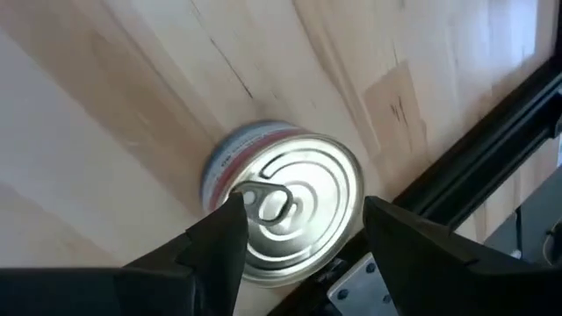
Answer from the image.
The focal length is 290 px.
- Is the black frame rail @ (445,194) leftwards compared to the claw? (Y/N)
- N.
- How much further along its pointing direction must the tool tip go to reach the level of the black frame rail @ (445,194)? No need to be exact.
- 0.13 m.
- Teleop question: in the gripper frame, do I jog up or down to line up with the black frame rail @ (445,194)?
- Down.
